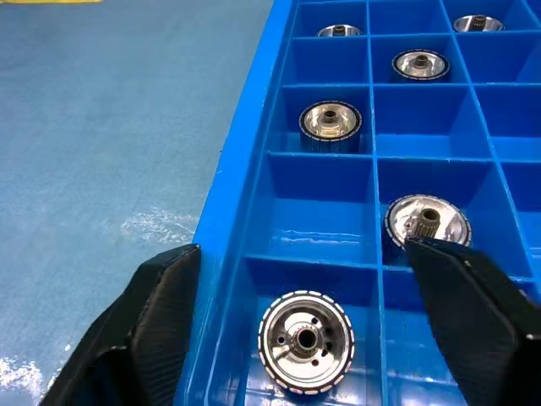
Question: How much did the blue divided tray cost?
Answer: I can't tell the tray's price from the photo.

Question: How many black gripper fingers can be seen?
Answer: There are two black gripper fingers.

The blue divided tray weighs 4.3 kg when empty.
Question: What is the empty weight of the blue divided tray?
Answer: 4.3 kg

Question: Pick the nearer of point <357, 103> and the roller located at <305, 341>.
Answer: The roller located at <305, 341>

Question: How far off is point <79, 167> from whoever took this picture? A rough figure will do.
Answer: 23 cm

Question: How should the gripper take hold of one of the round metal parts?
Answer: Grip its outer rim gently from both sides.

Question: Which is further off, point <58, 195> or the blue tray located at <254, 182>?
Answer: Point <58, 195>

